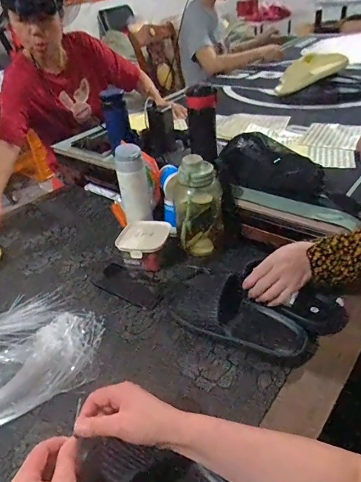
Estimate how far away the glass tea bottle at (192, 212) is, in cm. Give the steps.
Endpoints: (182, 158), (213, 251)
Actual size ~ 21.5 cm
Apparent size = sqrt((213 - 182)**2 + (251 - 158)**2) = 98 px
Focal length ~ 370 px
Distance from the camera = focal length * actual size / apparent size = 370 * 21.5 / 98 = 81.2 cm
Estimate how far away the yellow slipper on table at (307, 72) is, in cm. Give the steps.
Endpoints: (274, 92), (347, 58)
Actual size ~ 27.9 cm
Apparent size = sqrt((347 - 274)**2 + (92 - 58)**2) = 81 px
Distance from the camera = focal length * actual size / apparent size = 370 * 27.9 / 81 = 127.4 cm
